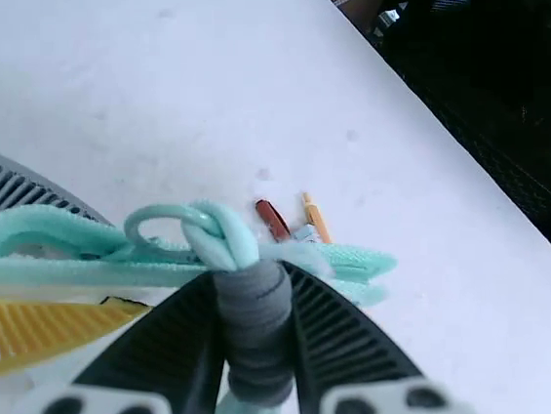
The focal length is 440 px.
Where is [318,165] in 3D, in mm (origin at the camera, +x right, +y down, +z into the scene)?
(41, -39, 413)

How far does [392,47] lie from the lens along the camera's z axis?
2.225ft

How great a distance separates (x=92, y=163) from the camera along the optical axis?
1.124 feet

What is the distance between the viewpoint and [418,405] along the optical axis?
77 millimetres

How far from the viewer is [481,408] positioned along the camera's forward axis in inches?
14.38

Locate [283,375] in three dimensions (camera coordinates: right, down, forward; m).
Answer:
(0.002, 0.042, 0.112)

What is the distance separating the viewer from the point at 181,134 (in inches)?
14.92

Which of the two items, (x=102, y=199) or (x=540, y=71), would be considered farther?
(x=540, y=71)

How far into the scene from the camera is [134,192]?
34.4cm

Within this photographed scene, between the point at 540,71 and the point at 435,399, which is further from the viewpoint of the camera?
the point at 540,71

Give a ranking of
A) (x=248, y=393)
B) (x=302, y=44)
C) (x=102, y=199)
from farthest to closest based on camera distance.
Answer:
(x=302, y=44)
(x=102, y=199)
(x=248, y=393)

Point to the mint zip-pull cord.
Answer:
[206, 235]

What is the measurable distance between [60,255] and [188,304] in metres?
0.053

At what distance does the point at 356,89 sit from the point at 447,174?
0.132 m

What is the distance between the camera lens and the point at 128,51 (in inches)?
15.57

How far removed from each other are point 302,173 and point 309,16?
20.6 centimetres

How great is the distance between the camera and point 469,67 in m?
0.585

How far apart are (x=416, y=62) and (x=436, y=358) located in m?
0.452
